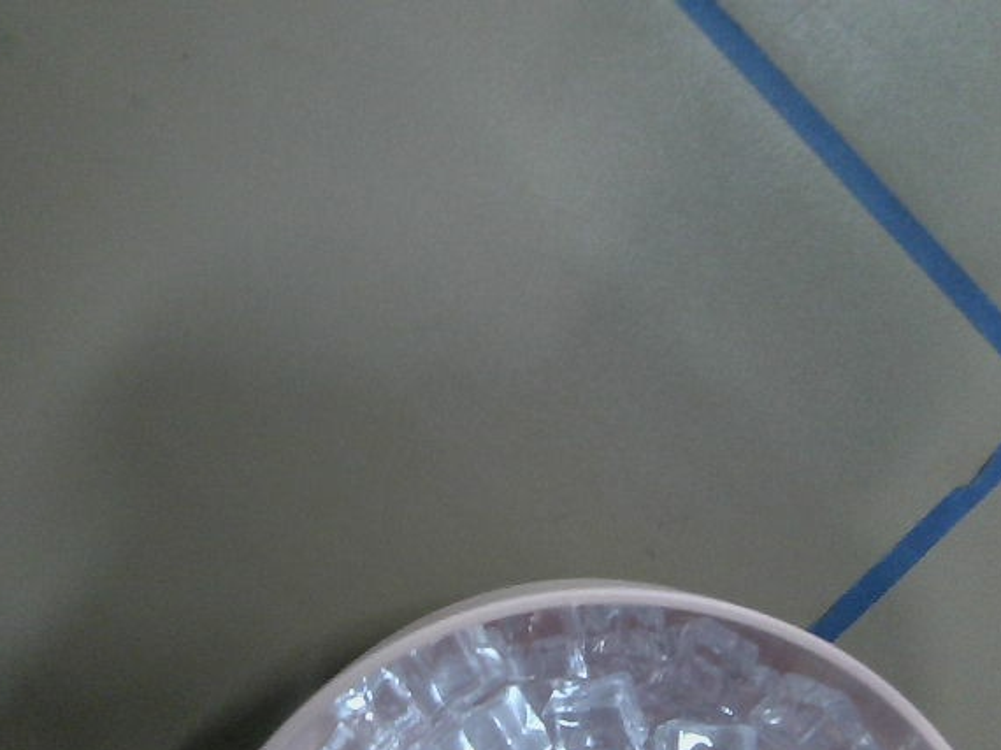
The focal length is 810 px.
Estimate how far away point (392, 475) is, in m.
0.276
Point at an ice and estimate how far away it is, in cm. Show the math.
Location: (592, 715)
Edges: (552, 731), (642, 718)
Apparent span = √((642 − 552)² + (731 − 718)²) = 91 px
True span ≈ 2.6 cm
Depth = focal length × true span / apparent span = 810 × 2.6 / 91 = 23.1 cm
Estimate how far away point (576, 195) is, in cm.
27.1
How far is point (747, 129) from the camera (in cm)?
27.1
